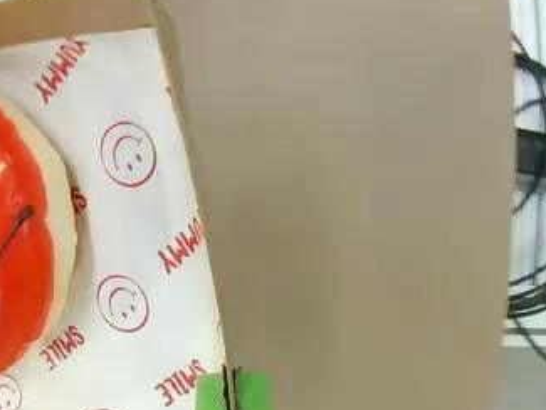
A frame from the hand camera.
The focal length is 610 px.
please estimate depth for pixel (479, 209)
A) 192mm
B) 400mm
B)
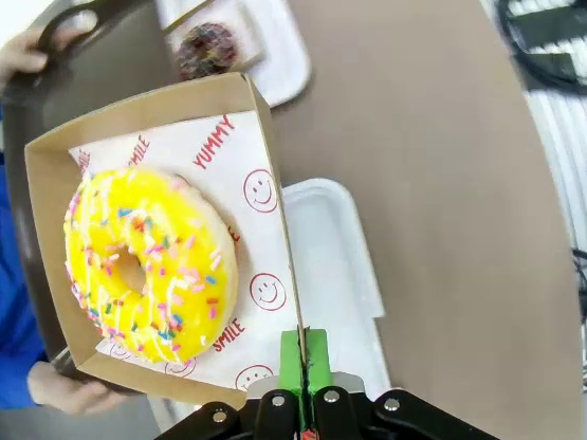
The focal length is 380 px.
please estimate depth for the yellow donut at (152, 264)
A) 148mm
B) 86mm
C) 51mm
D) 30mm
A)
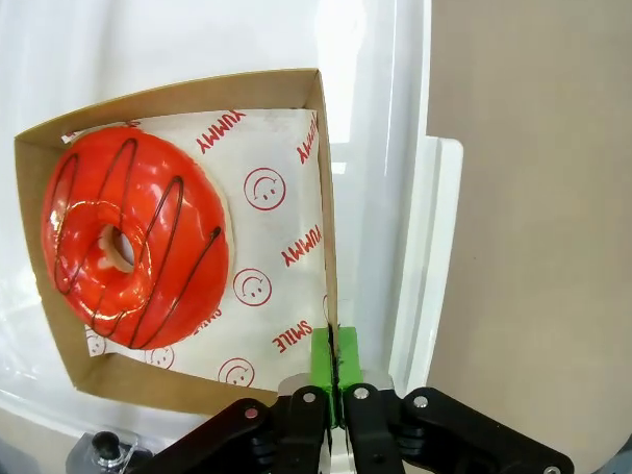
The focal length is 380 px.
please estimate depth for pixel (212, 388)
A) 173mm
B) 88mm
A)
